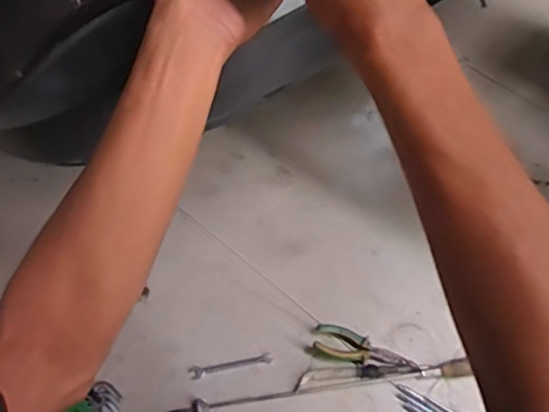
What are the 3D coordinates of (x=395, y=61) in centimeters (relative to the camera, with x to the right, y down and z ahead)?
(6.8, -8.0, 31.5)

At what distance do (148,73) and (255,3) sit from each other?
91 mm

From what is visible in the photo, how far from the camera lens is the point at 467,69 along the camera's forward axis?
1103mm

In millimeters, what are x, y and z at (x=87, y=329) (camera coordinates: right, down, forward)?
(-128, 84, 387)

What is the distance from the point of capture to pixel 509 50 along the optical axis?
114.3 cm

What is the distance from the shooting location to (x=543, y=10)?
1.16 metres

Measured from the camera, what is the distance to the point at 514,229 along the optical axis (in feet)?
0.91

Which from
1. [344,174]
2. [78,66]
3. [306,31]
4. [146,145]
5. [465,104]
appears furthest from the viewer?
[344,174]

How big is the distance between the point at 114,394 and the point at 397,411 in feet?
1.41

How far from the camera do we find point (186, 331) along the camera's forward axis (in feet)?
3.03

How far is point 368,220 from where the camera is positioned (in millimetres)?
1011

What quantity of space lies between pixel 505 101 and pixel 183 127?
889 mm

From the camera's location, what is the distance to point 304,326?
2.998 feet

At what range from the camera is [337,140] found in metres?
1.05

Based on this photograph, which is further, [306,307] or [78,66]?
[306,307]

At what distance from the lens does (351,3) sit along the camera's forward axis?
324 millimetres

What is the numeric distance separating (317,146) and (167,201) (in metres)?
0.68

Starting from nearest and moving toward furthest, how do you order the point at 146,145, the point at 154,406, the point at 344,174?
1. the point at 146,145
2. the point at 154,406
3. the point at 344,174

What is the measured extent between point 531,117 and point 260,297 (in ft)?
2.04

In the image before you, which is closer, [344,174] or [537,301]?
[537,301]

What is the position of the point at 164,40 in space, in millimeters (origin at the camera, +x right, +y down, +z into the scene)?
(-73, -109, 375)

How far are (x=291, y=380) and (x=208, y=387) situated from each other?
0.13m
